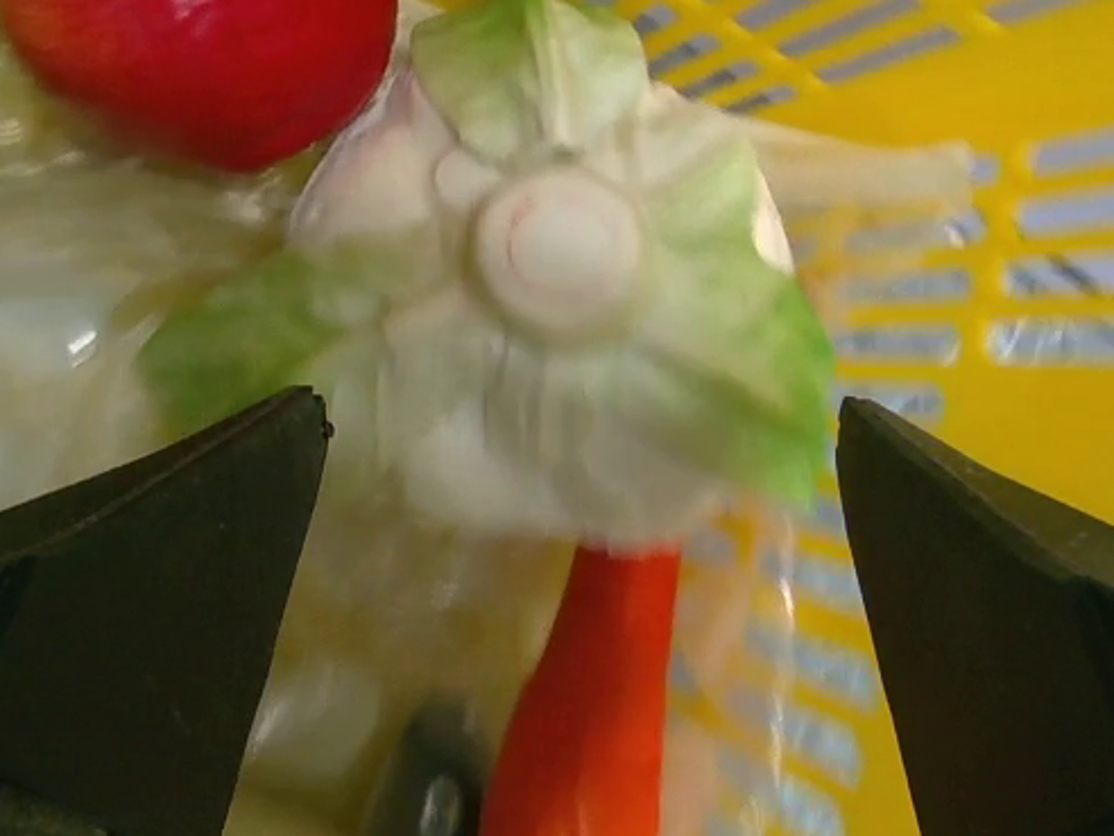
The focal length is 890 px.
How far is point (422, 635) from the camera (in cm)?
22.4
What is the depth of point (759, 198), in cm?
18.1
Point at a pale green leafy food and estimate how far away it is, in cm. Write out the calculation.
Position in the image: (535, 309)
Edge pixels: (327, 161), (723, 501)
Apparent size = √((723 - 327)² + (501 - 161)²) = 522 px
Real size ≈ 10.6 cm
Distance from the camera = focal length × real size / apparent size = 890 × 10.6 / 522 = 18.1 cm
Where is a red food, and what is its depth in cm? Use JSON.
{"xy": [580, 766], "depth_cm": 18.5}
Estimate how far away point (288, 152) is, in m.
0.176
